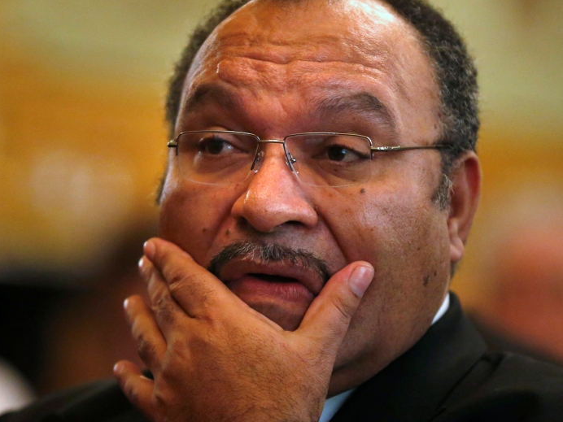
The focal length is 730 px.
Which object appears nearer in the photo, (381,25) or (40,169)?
(381,25)

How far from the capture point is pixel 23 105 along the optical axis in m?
6.32

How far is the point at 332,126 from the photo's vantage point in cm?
185

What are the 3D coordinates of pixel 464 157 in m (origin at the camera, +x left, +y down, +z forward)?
(-0.53, -0.16, 2.10)

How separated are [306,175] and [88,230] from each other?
4.56 metres

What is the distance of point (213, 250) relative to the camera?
1.85m

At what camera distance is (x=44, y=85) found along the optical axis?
6.32m

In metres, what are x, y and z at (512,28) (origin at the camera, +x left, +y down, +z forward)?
(-1.84, -1.45, 5.68)

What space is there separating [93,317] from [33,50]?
2.49m

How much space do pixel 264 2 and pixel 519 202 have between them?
387 cm

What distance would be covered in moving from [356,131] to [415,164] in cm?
19

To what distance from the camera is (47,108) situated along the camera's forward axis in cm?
629

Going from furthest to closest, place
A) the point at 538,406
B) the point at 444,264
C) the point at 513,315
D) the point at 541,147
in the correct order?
the point at 541,147 > the point at 513,315 > the point at 444,264 > the point at 538,406

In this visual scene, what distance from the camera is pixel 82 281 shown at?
5.86 meters

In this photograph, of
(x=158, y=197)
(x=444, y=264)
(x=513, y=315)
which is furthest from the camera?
(x=513, y=315)

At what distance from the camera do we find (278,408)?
150 centimetres

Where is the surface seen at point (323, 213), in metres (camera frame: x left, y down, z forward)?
(-0.10, 0.01, 1.78)

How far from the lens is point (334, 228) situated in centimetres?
177

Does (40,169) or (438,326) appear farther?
(40,169)

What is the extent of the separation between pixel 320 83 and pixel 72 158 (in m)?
4.71

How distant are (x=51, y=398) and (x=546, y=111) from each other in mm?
4424

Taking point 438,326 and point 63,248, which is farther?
point 63,248

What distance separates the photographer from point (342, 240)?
1.77 metres
